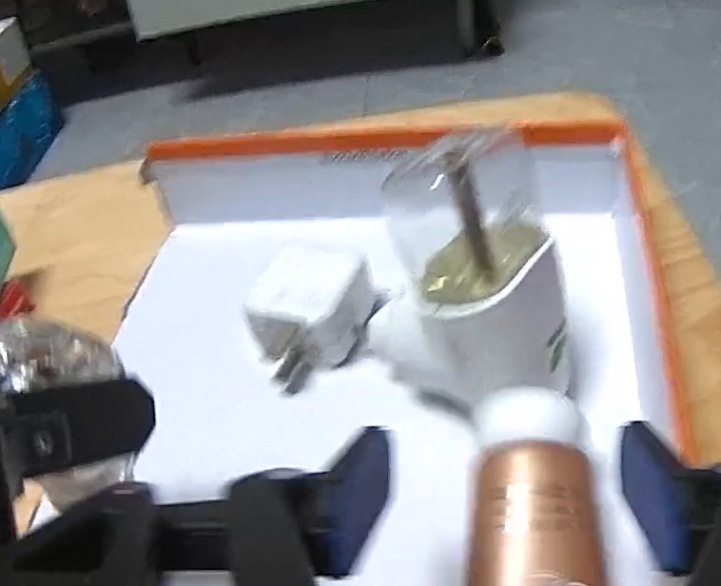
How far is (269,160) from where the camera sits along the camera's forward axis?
33.1cm

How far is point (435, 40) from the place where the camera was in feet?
4.612

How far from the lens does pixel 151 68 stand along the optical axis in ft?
5.113

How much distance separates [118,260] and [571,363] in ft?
0.780

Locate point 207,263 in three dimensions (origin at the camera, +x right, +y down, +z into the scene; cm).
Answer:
(-7.4, -1.4, 33.9)

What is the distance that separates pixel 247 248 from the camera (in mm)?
342

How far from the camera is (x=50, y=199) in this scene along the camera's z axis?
1.406 feet

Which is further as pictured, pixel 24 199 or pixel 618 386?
pixel 24 199

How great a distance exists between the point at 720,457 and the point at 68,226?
36.2 centimetres

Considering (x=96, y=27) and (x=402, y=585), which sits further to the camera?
(x=96, y=27)

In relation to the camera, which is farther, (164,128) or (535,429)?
(164,128)

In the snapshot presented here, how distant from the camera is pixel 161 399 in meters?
0.282

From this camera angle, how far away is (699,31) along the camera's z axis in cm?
130.3

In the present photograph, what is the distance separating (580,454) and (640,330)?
0.065 metres

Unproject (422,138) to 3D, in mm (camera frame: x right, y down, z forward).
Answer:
(27, -69, 310)

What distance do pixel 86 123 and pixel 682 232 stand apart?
1.397m

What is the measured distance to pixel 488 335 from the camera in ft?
0.673

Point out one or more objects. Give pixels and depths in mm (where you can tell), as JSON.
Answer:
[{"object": "tray", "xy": [621, 269]}, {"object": "white cap", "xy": [531, 418], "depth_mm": 204}]
